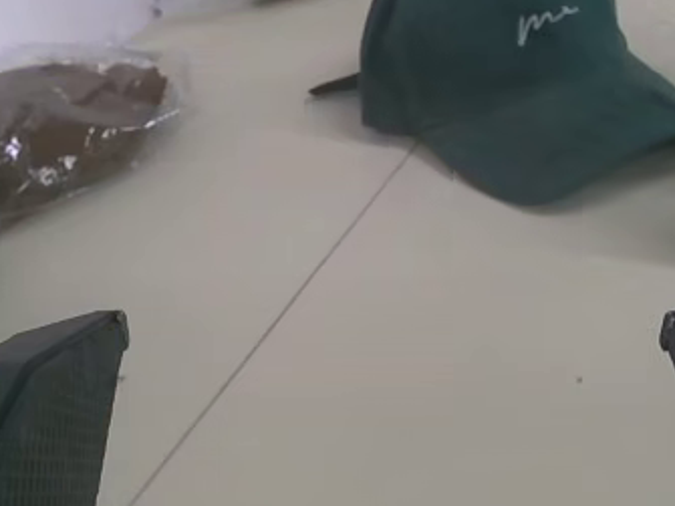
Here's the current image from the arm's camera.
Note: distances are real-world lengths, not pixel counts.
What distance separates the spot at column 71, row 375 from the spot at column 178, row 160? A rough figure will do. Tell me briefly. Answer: Best guess: 0.52m.
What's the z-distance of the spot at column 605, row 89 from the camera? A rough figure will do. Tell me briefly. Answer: Its depth is about 0.48m.
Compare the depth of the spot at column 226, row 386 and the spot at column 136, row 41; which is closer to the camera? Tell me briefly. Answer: The spot at column 226, row 386 is the nearer one.
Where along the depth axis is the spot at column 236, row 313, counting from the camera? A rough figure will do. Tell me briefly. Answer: 0.43m or so.
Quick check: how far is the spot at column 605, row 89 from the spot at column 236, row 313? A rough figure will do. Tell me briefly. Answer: Somewhere around 0.26m.
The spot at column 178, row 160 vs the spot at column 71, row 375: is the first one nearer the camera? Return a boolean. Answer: False
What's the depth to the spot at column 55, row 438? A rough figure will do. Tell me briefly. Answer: About 0.08m.
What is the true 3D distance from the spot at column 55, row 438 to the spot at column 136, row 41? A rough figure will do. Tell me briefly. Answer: Close to 0.79m.
